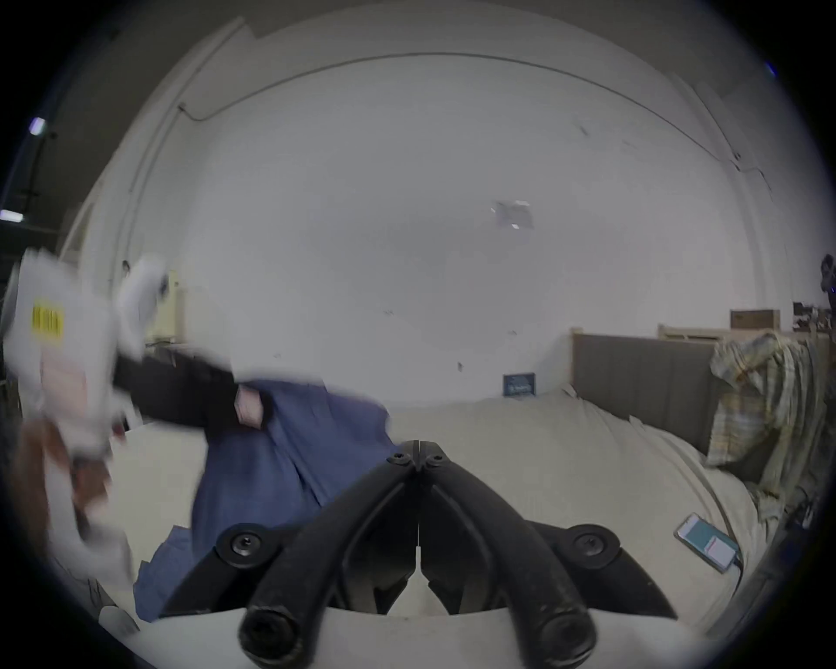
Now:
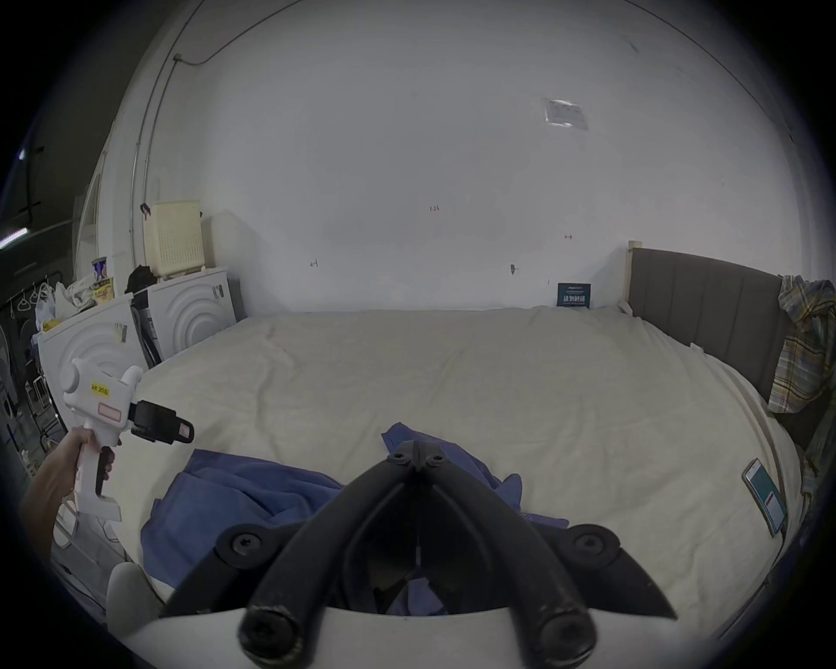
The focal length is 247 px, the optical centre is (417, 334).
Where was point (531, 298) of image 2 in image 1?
[478, 391]
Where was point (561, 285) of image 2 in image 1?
[506, 377]
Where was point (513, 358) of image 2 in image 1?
[452, 458]
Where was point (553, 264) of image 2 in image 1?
[497, 359]
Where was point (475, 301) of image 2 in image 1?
[425, 398]
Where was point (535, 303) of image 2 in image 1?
[482, 396]
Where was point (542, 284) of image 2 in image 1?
[488, 378]
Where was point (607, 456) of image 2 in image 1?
hidden
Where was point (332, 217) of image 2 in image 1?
[295, 314]
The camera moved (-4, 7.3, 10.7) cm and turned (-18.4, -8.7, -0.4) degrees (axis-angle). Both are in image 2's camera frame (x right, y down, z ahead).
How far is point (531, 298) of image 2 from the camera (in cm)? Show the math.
Same point in image 1: (478, 391)
Lens distortion: too large to triangulate
Depth ~ 104.8 cm
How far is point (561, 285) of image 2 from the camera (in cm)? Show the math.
Same point in image 1: (506, 377)
Lens distortion: too large to triangulate
Depth ~ 100.1 cm
